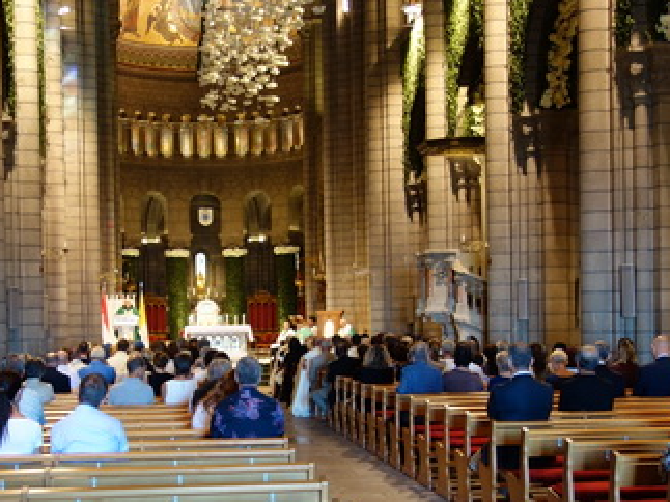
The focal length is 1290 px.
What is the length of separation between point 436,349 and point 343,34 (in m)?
22.6

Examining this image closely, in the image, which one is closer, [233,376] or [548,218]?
[233,376]

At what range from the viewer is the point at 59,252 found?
32551 mm

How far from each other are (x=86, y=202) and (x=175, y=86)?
24.3m

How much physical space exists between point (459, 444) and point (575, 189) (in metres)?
12.0

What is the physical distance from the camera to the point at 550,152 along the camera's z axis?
24770 millimetres

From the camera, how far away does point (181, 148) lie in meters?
60.6

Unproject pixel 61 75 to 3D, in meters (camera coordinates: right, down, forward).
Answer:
(-7.47, -4.76, 35.24)

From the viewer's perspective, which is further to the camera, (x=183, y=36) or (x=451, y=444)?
(x=183, y=36)

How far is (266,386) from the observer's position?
1481 inches

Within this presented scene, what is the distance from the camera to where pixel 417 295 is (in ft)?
108

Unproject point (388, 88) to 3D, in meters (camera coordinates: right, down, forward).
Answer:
(1.55, -4.73, 38.53)

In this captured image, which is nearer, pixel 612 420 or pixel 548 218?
pixel 612 420

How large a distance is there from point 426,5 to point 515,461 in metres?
22.1

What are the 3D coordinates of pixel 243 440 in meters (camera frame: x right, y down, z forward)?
(-0.77, 1.60, 10.76)

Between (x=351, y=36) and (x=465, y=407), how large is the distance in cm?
3024

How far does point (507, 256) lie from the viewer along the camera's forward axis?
82.9 feet

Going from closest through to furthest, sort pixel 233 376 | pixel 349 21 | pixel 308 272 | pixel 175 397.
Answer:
pixel 233 376, pixel 175 397, pixel 349 21, pixel 308 272

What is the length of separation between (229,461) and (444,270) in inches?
810

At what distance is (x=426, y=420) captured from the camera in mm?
14977

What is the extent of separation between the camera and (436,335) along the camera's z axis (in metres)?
31.2

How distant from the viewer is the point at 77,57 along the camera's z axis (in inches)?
1502

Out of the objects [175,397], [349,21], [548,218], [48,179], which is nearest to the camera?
[175,397]
